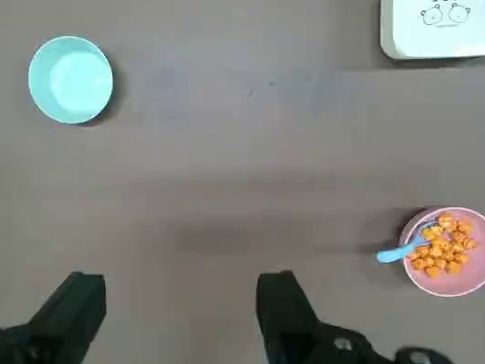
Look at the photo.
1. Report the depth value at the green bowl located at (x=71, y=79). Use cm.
53.5 cm
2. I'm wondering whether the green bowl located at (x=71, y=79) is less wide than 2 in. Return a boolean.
false
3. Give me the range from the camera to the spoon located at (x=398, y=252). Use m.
0.495 m
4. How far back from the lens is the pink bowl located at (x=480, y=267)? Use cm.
51.8 cm
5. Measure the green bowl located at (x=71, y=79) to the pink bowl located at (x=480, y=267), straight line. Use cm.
66.8 cm
